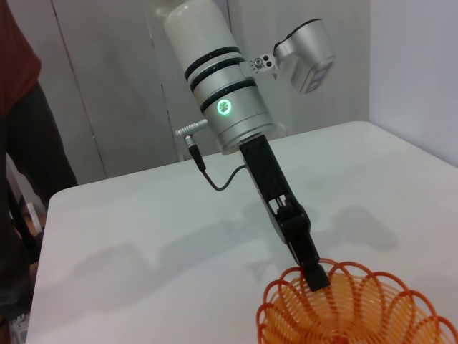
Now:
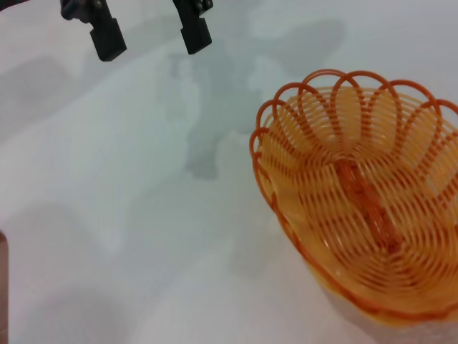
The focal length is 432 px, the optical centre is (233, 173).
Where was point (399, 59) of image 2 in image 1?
[387, 247]
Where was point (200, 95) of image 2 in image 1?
[218, 266]
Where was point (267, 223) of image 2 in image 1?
out of view
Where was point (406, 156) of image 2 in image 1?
[391, 337]
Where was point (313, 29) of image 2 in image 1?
[315, 214]
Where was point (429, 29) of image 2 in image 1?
[411, 222]
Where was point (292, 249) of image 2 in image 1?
out of view
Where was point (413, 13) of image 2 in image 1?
[398, 207]
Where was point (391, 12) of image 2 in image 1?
[379, 205]
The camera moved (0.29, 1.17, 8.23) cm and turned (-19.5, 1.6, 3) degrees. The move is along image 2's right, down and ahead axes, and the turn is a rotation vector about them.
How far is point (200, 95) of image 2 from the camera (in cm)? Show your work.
In image 1: (218, 266)
Lens distortion: small
Without the rotation = (218, 266) rotated by (19.5, -1.6, -3) degrees = (207, 118)
Shift in y = 118 − 95 = 23 px
Pixels from centre = 118 − 173 = -55 px
Depth = (focal length × move down − pixels from centre × move ahead) ÷ shift = (432 × 1.17 − (-55) × 8.23) ÷ 23 = (505.44 − (-452.65)) ÷ 23 = 958.09 ÷ 23 = 41.7 cm
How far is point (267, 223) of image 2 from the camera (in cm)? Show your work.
In image 1: out of view, so can't triangulate
Depth ≈ 30.5 cm
